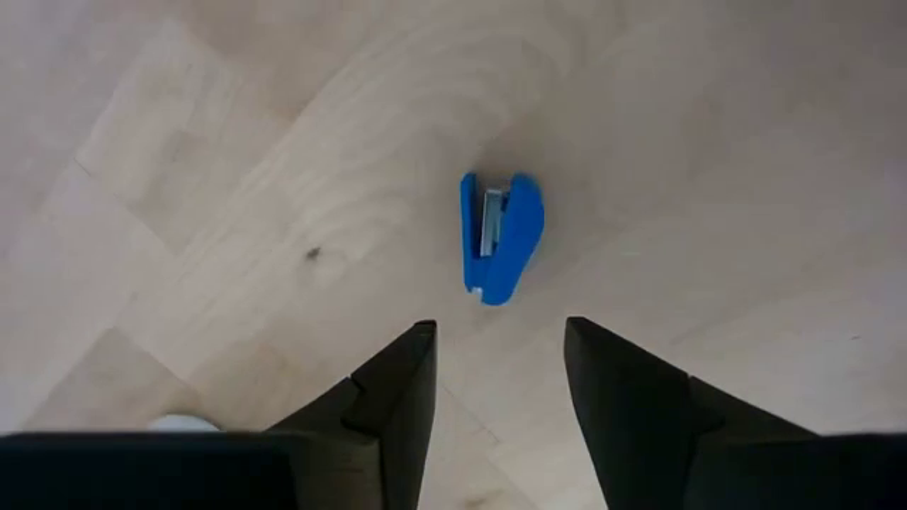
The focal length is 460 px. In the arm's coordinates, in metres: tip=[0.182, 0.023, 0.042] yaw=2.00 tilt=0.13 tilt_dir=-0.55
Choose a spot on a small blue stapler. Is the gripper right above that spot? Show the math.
Small blue stapler: at (502, 220)
Going straight down, the gripper lands at: (504, 276)
Gap right in the image ~ -0.002 m
Gap up in the image ~ 0.017 m
Image right, in the arm's axes = (cos(yaw), sin(yaw)) = (cos(2.00), sin(2.00)) = (-0.416, 0.909)
Image up, in the arm's axes = (-sin(yaw), cos(yaw)) = (-0.909, -0.416)
Move = gap right * image right + gap up * image up = -0.002 * (-0.416, 0.909) + 0.017 * (-0.909, -0.416) = (-0.015, -0.009) m
Target = tip + move = (0.182, 0.023) + (-0.015, -0.009) = (0.167, 0.014) m
Distance to move = sqrt((-0.015)**2 + (-0.009)**2) = 0.017 m
Lined up (within 0.02 m)? 0.017 < 0.02, so yes
